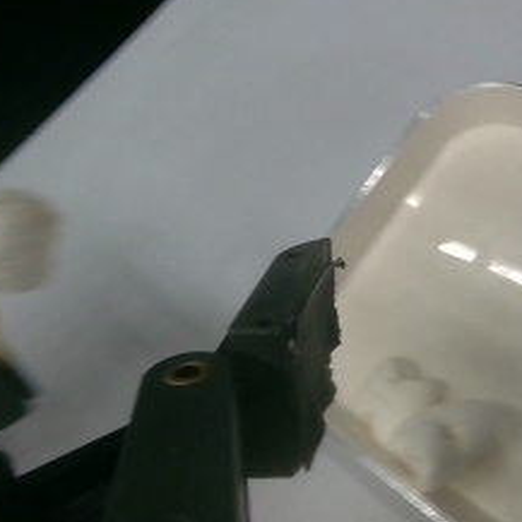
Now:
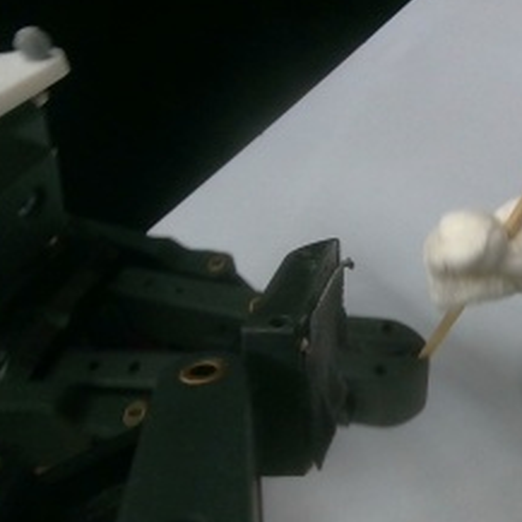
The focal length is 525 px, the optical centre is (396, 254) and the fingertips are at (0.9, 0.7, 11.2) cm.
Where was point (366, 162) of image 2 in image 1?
[141, 150]
